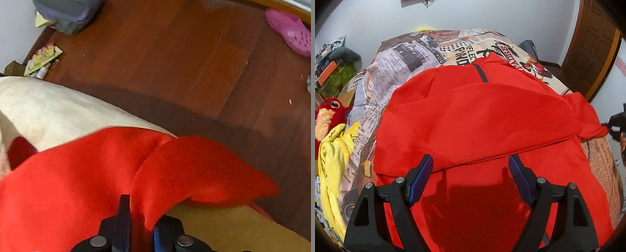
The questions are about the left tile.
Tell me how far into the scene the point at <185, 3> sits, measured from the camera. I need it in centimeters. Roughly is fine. About 83 centimeters.
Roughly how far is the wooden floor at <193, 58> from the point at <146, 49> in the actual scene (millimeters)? About 213 millimeters.
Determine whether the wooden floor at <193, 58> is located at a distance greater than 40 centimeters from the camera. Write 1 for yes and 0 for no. 1
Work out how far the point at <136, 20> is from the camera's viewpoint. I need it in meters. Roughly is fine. About 0.90 meters.
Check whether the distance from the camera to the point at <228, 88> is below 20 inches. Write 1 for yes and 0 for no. 0
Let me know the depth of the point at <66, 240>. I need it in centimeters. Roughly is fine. About 11 centimeters.
